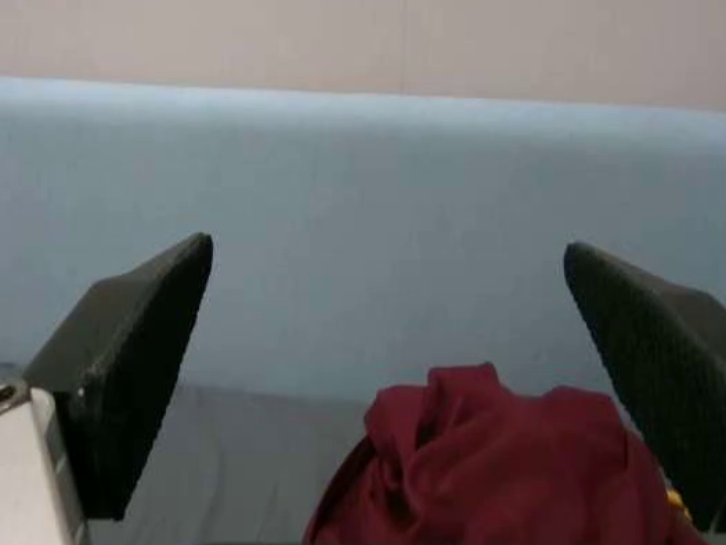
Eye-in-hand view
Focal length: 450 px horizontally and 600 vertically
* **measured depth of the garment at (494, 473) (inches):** 18.0
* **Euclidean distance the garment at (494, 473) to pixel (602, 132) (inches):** 17.5
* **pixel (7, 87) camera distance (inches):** 28.3
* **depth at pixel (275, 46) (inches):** 31.3
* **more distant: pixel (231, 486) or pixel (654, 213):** pixel (654, 213)
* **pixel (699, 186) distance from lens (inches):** 27.0
